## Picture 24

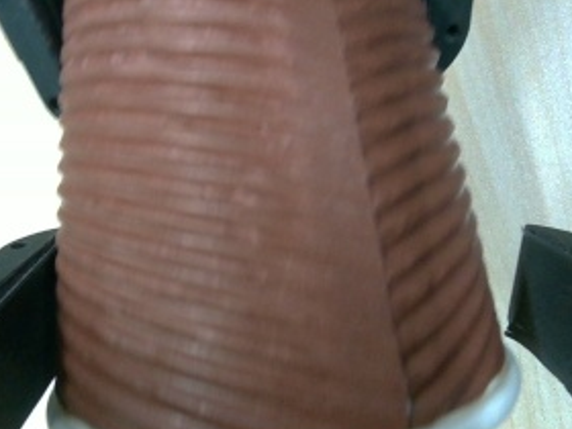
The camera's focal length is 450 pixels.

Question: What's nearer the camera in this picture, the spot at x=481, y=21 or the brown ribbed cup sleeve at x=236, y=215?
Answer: Of the spot at x=481, y=21 and the brown ribbed cup sleeve at x=236, y=215, nearest the camera position is the brown ribbed cup sleeve at x=236, y=215.

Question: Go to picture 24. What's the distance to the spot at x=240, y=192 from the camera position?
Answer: The spot at x=240, y=192 has a depth from the camera of 62 millimeters.

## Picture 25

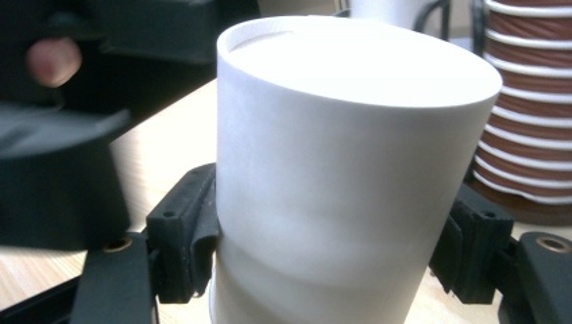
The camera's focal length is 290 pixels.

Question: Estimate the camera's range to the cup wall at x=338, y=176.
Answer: The cup wall at x=338, y=176 has a depth from the camera of 48 millimeters.

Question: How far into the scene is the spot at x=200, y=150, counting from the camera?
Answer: The photo places the spot at x=200, y=150 at a depth of 389 millimeters.

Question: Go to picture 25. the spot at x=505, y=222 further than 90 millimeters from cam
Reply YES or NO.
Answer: NO

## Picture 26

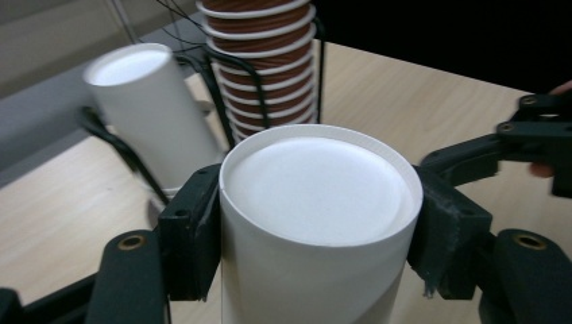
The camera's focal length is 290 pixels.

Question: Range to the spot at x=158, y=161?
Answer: The estimated depth of the spot at x=158, y=161 from the camera is 206 millimeters.

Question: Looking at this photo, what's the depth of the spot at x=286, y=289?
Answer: Seen from the camera, the spot at x=286, y=289 lies at a depth of 73 millimeters.

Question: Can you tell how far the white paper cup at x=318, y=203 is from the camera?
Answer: The white paper cup at x=318, y=203 is at a depth of 82 millimeters.

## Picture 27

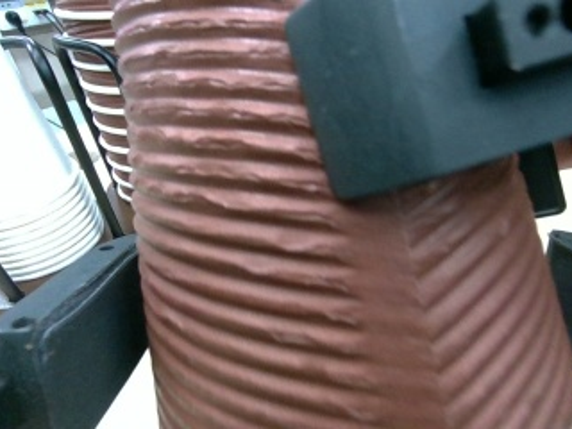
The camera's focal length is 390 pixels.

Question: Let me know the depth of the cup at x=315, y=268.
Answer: The camera is separated from the cup at x=315, y=268 by 50 millimeters.

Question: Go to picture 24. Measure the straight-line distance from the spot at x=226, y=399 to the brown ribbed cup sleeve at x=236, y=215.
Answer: The straight-line distance between the spot at x=226, y=399 and the brown ribbed cup sleeve at x=236, y=215 is 26 millimeters.

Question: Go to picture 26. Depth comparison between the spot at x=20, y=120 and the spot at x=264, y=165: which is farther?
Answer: When the spot at x=20, y=120 and the spot at x=264, y=165 are compared by camera distance, the farther is the spot at x=20, y=120.

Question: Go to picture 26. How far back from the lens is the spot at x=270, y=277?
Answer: The spot at x=270, y=277 appears at a camera distance of 73 millimeters.

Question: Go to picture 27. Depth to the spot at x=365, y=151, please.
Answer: The camera depth at the spot at x=365, y=151 is 38 millimeters.

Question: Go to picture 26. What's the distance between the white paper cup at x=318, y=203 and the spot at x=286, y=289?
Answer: The 3D distance between the white paper cup at x=318, y=203 and the spot at x=286, y=289 comes to 24 millimeters.

